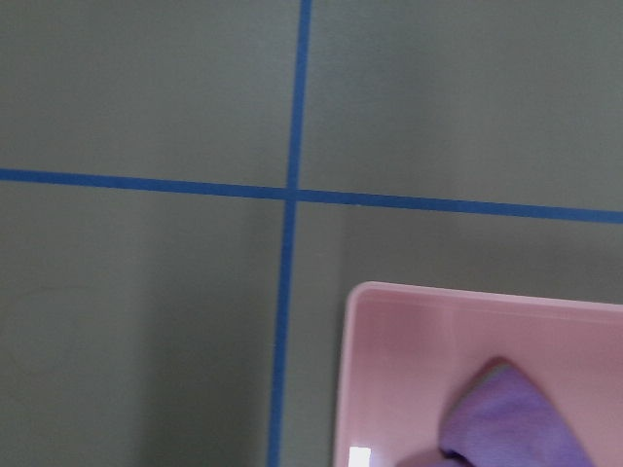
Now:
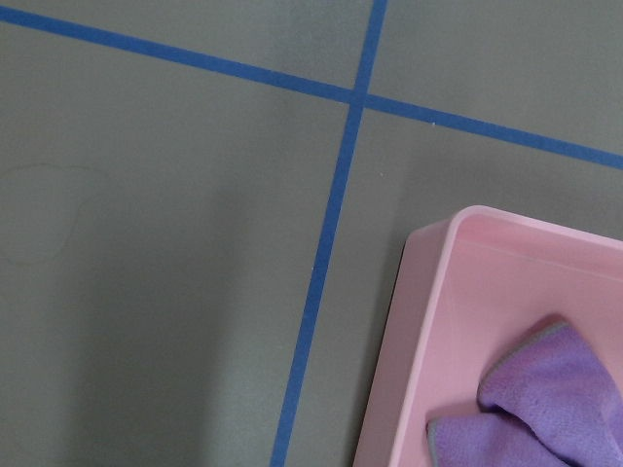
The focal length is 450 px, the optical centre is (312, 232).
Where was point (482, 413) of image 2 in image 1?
[444, 460]
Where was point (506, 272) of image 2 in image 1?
[444, 325]
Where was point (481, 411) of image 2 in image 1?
[443, 457]
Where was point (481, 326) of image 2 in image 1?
[429, 377]
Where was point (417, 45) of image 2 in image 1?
[334, 143]
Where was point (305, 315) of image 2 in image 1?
[270, 387]
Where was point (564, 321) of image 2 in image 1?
[505, 363]
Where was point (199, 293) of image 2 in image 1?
[178, 379]
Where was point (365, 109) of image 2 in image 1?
[298, 202]
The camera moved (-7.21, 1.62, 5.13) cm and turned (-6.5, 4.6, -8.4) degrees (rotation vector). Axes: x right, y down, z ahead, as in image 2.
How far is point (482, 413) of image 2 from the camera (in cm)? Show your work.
Match in image 1: (444, 460)
Lens distortion: small
With the camera's turn undone = (444, 460) rotated by (6.5, -4.6, 8.4) degrees = (372, 409)
Parallax in x = 372 − 482 = -110 px
Pixels from centre = 372 − 312 = 60 px
Depth = (focal length × move right − pixels from centre × move ahead) / parallax = (450 × (-7.21) − 60 × 5.13) / (-110) = (-3244.5 − 307.8) / (-110) = -3552.3 / (-110) = 32.3 cm
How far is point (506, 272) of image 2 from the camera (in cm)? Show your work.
Match in image 1: (444, 325)
Lens distortion: small
With the camera's turn undone = (444, 325) rotated by (6.5, -4.6, 8.4) degrees = (393, 287)
Parallax in x = 393 − 506 = -113 px
Pixels from centre = 393 − 312 = 81 px
Depth = (focal length × move right − pixels from centre × move ahead) / parallax = (450 × (-7.21) − 81 × 5.13) / (-113) = (-3244.5 − 415.53) / (-113) = -3660.03 / (-113) = 32.4 cm
